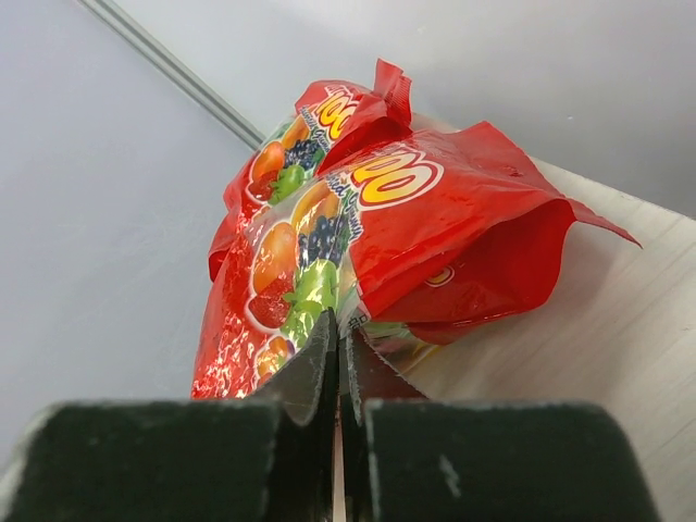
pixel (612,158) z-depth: 43.7 cm
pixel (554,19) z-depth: 34.2 cm
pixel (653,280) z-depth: 14.3 cm
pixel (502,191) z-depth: 13.1 cm
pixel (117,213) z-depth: 76.3 cm
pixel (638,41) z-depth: 32.3 cm
